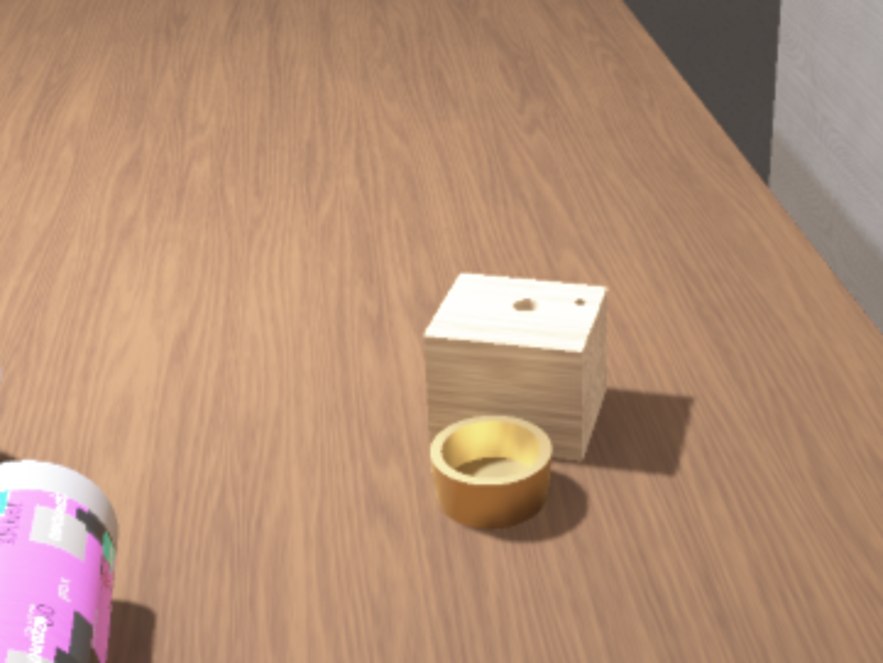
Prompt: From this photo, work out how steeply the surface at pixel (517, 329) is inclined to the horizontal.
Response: 0°

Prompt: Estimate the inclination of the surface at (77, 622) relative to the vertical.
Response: 33°

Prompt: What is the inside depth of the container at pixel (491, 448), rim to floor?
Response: 16 mm

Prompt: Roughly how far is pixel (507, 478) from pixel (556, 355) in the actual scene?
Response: 52 mm

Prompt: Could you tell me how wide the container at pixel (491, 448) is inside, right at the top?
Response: 37 mm

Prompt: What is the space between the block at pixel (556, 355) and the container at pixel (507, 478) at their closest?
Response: 6 mm

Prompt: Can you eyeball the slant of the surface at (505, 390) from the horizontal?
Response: 90°

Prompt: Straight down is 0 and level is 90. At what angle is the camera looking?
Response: 61°

